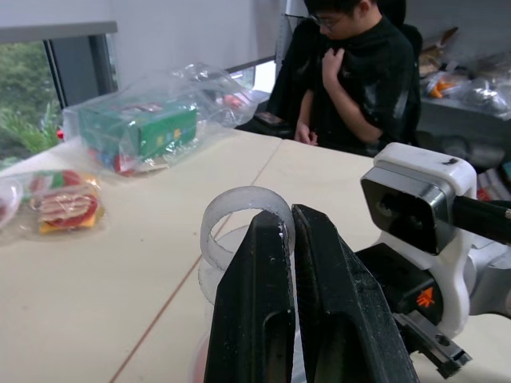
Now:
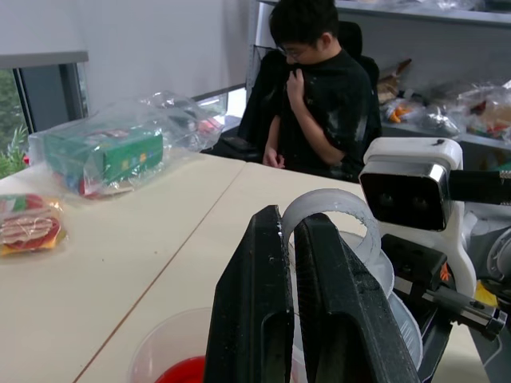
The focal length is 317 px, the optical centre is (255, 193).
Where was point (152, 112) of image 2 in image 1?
[185, 86]
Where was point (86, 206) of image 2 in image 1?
[122, 183]
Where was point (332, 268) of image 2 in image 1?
on the gripper
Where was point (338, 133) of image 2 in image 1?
[376, 109]
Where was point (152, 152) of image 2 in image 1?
[187, 128]
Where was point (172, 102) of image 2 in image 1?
[205, 75]
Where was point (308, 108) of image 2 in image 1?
[342, 85]
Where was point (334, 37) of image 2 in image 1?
[374, 3]
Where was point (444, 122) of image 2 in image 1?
[492, 97]
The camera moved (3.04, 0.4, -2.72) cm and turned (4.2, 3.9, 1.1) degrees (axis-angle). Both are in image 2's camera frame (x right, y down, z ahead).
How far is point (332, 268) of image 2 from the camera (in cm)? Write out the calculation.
Match in image 1: it moves with the camera, so can't triangulate
Estimated depth: about 6.6 cm
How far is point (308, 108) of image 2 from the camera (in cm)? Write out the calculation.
Match in image 1: (342, 85)
Lens distortion: small
With the camera's turn undone = (342, 85) rotated by (-4.2, -3.9, -1.1) degrees = (316, 110)
Shift in x = 316 - 308 = 8 px, too small to triangulate
Estimated depth: about 108.4 cm
